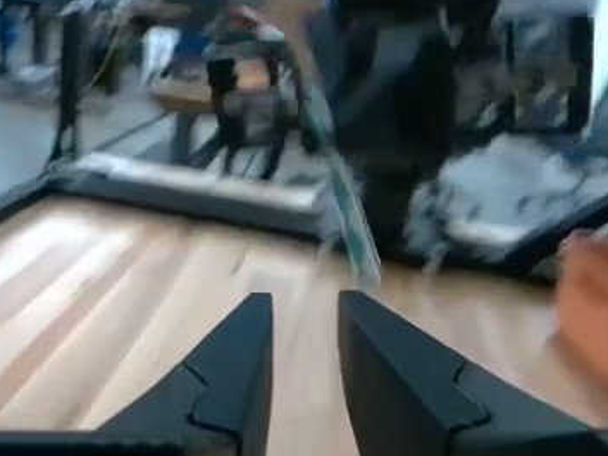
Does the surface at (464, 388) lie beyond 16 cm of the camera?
No
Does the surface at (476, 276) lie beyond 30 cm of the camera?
Yes
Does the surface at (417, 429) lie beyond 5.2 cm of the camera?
Yes
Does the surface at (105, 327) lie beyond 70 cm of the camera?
No
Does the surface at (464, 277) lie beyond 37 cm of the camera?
Yes
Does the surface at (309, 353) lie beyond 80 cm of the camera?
No
